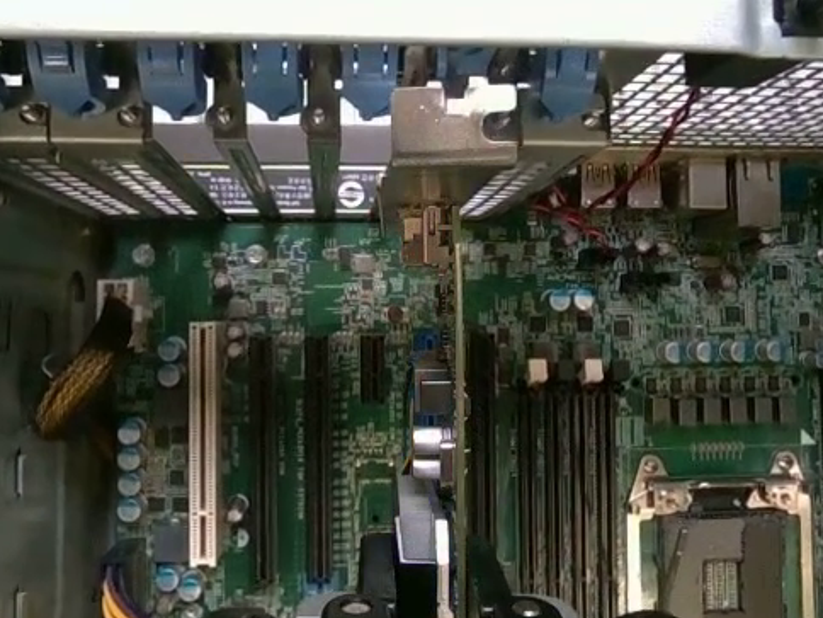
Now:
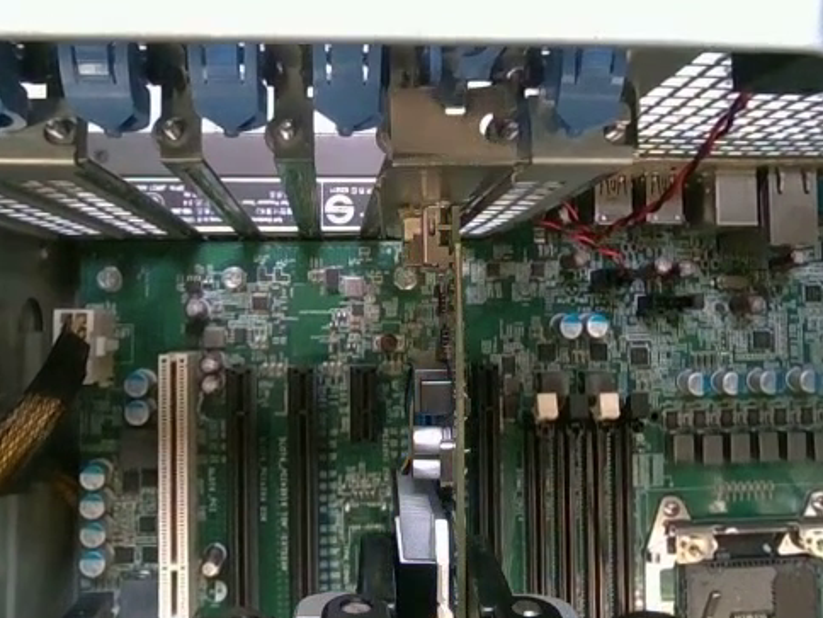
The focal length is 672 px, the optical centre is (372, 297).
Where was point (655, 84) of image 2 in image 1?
[627, 80]
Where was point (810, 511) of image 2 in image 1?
[776, 469]
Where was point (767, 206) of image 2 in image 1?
[735, 192]
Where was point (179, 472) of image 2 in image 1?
[207, 428]
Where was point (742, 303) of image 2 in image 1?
[715, 281]
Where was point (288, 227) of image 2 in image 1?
[305, 209]
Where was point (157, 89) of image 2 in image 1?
[211, 81]
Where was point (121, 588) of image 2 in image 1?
[153, 534]
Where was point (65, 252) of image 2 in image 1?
[103, 231]
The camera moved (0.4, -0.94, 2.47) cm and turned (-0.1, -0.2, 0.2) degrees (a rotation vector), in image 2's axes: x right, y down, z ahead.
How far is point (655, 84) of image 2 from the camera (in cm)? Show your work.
Same point in image 1: (627, 80)
Lens distortion: small
Corrected for the turn = (627, 80) rotated by (0.1, 0.2, -0.2) degrees = (629, 78)
Shift in x = 629 - 655 = -26 px
Pixels from centre = 629 - 372 = 257 px
Depth = (focal length * move right - pixels from centre * move ahead) / shift = (672 * 0.4 - 257 * 2.47) / (-26) = (268.8 - 634.79) / (-26) = -365.99 / (-26) = 14.1 cm
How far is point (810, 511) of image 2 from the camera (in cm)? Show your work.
Same point in image 1: (776, 469)
Lens distortion: small
Corrected for the turn = (776, 469) rotated by (0.1, 0.2, -0.2) degrees = (780, 467)
Shift in y = 467 - 511 = -44 px
Pixels from centre = 467 - 297 = 170 px
Depth = (focal length * move down - pixels from centre * move ahead) / shift = (672 * (-0.94) - 170 * 2.47) / (-44) = (-631.68 - 419.9) / (-44) = -1051.58 / (-44) = 23.9 cm
